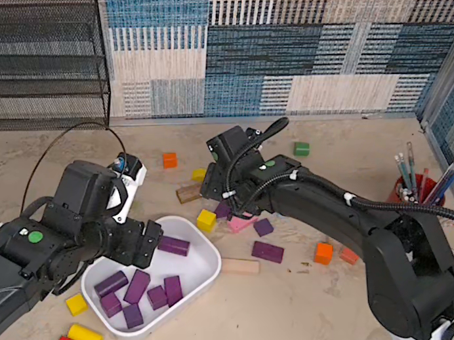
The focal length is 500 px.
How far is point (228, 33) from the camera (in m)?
1.088
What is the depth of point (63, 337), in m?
0.880
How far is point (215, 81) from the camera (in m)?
1.191
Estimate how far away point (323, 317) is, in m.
0.913
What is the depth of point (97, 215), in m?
0.604
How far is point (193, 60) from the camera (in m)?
1.145
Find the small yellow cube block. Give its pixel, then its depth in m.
(76, 306), 0.913 m
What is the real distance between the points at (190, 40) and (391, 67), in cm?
47.9
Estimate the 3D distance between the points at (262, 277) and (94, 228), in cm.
44.5
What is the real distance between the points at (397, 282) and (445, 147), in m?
0.817
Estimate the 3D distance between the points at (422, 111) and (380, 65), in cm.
19.5
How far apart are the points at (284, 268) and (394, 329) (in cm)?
41.3
